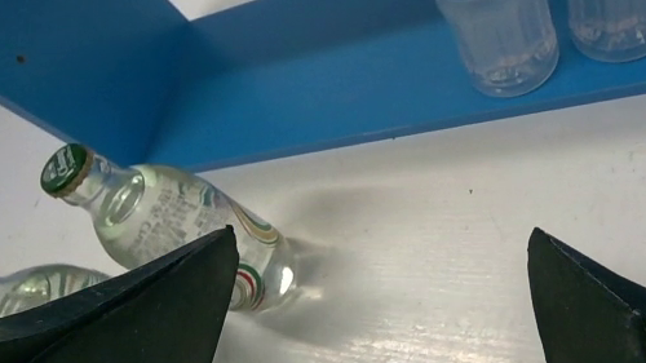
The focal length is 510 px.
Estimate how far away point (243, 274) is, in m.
0.310
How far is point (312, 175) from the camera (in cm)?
40.1
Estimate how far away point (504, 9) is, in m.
0.285
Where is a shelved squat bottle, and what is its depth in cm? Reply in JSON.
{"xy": [150, 209], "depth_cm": 26.0}
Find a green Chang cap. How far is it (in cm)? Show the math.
Location: (67, 167)
Endpoints: (45, 191), (88, 148)
Span in pixels = √((88 - 45)² + (191 - 148)²) = 61 px
True span ≈ 2.8 cm
Depth = focal length · true span / span in pixels = 510 · 2.8 / 61 = 23.4 cm
